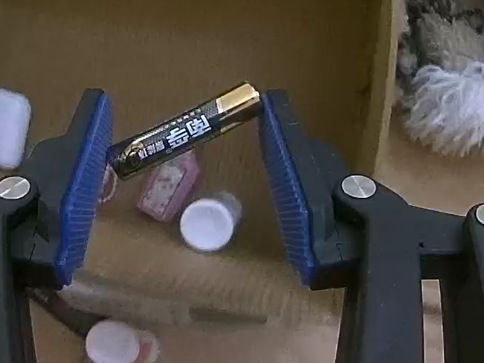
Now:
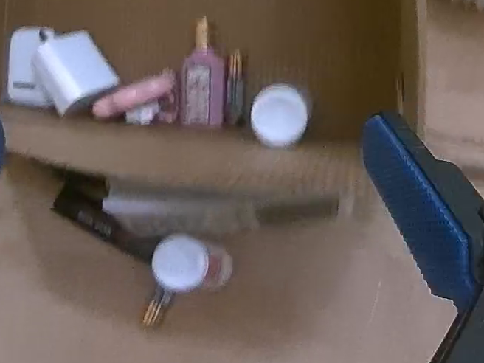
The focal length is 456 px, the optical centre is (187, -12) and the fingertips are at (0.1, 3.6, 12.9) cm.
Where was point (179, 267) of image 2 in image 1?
[111, 349]
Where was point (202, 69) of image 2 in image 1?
[177, 170]
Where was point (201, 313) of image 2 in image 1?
out of view
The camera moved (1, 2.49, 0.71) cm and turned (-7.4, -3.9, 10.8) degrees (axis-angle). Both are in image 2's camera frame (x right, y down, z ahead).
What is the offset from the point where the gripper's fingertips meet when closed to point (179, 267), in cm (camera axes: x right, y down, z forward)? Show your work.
Same point in image 1: (111, 349)
Lens distortion: noticeable, but triangulation still works here
Corrected for the turn = (111, 349) rotated by (7.4, 3.9, -10.8) degrees = (205, 265)
Disparity in x = 205 - 179 = 26 px
Pixels from centre = 205 - 187 = 18 px
Depth = (focal length * move right - pixels from centre * move ahead) / disparity = (456 * 1 - 18 * 0.71) / 26 = (456 - 12.78) / 26 = 443.22 / 26 = 17.0 cm
Right of the camera: about -0.3 cm
Down from the camera: about 12.0 cm
Offset = (right, down, depth) - fingertips = (-0.3, 12.0, 17.0) - (0.1, 3.6, 12.9) = (-0.4, 8.4, 4.1) cm
Between the fingers? no
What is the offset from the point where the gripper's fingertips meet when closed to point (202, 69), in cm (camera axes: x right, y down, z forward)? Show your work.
Same point in image 1: (177, 170)
Lens distortion: too large to triangulate
Depth by eye: about 25.2 cm
Right of the camera = (x - centre x) * depth / focal length = (202 - 187) * 25.2 / 456 = 0.8 cm
Down from the camera = (y - centre y) * depth / focal length = (69 - (-12)) * 25.2 / 456 = 4.5 cm
Offset = (right, down, depth) - fingertips = (0.8, 4.5, 25.2) - (0.1, 3.6, 12.9) = (0.7, 0.9, 12.3) cm
Between the fingers? no
